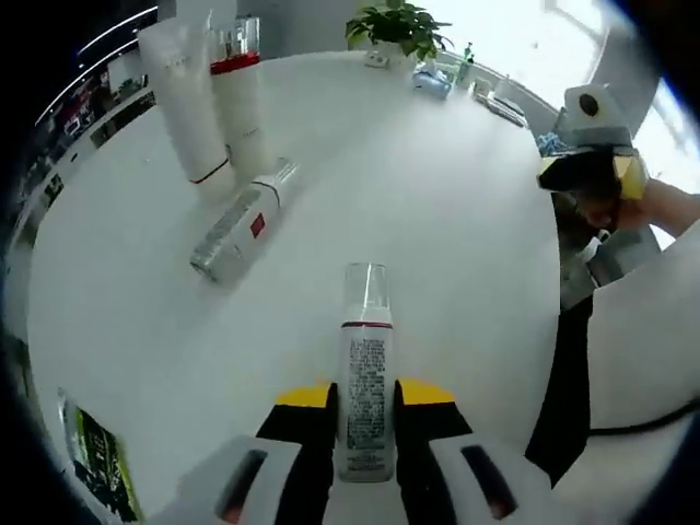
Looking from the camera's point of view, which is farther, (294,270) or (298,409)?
(294,270)

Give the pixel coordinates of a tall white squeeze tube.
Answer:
(188, 104)

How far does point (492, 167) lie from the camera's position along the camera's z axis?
288 millimetres

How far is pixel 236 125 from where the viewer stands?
14.5 centimetres

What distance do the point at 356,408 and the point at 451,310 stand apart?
0.344 feet

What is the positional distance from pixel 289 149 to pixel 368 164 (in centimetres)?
9.6

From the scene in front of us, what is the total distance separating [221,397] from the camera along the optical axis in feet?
0.37

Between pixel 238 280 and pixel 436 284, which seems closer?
pixel 238 280

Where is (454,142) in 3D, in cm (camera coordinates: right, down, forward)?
(15.1, -21.6, 30.3)

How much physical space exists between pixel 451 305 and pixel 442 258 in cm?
4.2

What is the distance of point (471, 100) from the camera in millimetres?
551

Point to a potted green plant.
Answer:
(396, 24)

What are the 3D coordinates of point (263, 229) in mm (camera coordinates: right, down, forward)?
(-76, -38, 167)

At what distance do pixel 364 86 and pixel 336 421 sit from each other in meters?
0.60

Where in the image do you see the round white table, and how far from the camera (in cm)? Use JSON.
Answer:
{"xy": [438, 197], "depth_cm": 22.3}

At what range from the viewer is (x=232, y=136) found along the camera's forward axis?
15.3 cm

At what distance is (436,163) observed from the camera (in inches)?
10.13

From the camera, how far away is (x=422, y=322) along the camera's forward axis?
15.6cm

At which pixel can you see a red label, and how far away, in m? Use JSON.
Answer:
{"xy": [257, 225], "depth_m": 0.159}

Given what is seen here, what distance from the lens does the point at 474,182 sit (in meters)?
0.25

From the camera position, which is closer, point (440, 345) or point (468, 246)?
point (440, 345)
